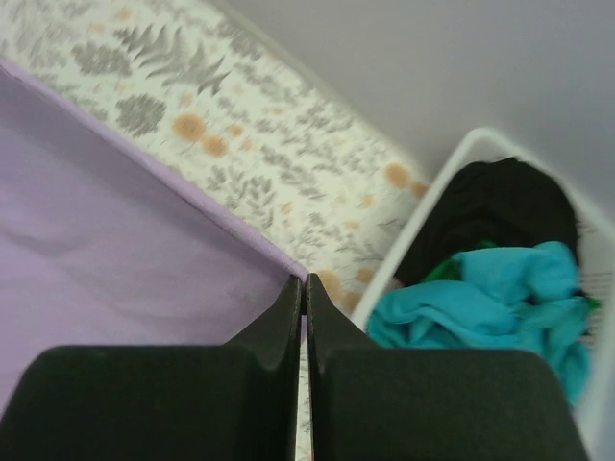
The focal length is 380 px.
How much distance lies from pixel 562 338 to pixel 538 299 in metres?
0.05

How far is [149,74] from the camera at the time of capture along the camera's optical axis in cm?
48.7

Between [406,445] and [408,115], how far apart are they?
1.826 ft

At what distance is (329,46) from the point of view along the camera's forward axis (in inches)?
20.84

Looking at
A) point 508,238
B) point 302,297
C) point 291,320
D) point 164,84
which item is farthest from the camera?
point 164,84

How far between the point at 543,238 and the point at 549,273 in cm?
5.8

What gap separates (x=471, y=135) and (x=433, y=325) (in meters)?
0.24

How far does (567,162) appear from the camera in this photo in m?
0.46

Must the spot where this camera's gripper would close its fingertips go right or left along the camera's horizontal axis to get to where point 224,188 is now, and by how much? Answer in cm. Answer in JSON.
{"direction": "left", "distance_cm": 10.1}

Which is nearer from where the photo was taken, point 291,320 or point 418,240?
point 291,320

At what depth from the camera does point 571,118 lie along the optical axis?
1.372 ft

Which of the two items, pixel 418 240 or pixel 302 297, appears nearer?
pixel 302 297

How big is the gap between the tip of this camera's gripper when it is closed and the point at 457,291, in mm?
247

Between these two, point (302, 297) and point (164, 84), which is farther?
point (164, 84)

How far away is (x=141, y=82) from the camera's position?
48.0cm

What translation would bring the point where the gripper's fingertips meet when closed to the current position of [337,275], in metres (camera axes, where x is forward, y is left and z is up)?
(0.315, -0.038, -0.031)

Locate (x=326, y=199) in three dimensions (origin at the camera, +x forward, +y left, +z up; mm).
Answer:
(497, -24, 47)

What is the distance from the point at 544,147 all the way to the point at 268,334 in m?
0.49

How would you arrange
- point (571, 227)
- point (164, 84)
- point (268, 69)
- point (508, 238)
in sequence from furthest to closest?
point (268, 69), point (164, 84), point (571, 227), point (508, 238)

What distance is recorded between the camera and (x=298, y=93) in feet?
1.79

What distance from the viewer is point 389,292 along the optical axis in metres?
0.40

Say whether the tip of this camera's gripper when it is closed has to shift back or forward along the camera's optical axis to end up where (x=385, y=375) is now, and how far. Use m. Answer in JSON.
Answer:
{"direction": "back", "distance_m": 0.117}

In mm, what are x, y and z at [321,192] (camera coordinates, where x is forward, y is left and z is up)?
(498, -18, 56)

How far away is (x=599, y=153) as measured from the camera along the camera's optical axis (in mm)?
428

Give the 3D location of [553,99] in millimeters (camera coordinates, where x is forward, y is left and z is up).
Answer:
(413, -273, 150)

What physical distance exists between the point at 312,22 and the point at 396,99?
0.513 ft

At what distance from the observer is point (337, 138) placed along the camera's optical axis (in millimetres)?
536
